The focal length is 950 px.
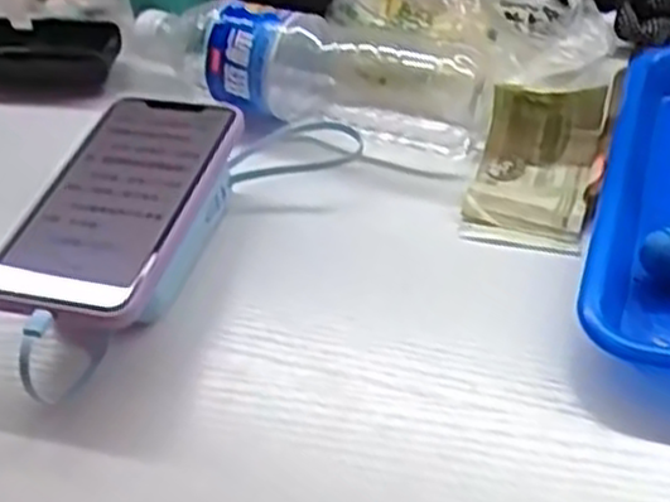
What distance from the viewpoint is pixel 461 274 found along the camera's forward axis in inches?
19.38

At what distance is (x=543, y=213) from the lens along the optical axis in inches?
19.77

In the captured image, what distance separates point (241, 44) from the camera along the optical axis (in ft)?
1.883

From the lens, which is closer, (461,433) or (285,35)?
(461,433)

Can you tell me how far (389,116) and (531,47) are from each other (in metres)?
0.107

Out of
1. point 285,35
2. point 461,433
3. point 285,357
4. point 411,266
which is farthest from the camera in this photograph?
point 285,35

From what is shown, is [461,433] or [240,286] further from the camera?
[240,286]

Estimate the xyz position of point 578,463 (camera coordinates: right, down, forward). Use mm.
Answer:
(102, 89, 396)

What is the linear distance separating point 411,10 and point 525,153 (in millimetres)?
110

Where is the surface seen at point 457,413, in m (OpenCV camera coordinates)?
(0.054, 0.072, 0.422)

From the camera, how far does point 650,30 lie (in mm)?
612

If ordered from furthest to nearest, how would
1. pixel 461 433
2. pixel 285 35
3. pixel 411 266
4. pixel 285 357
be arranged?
pixel 285 35 > pixel 411 266 > pixel 285 357 > pixel 461 433

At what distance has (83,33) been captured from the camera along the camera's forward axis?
0.730m

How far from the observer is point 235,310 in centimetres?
49.6

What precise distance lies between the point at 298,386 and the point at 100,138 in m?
0.190

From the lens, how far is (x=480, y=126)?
0.550 meters

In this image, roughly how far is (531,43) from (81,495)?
384 millimetres

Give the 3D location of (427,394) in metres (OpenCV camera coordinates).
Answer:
(0.042, 0.065, 0.432)

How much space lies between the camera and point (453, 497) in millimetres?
400

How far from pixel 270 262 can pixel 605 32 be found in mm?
263

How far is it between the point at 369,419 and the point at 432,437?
0.099 feet

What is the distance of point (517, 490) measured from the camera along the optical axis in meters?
0.392
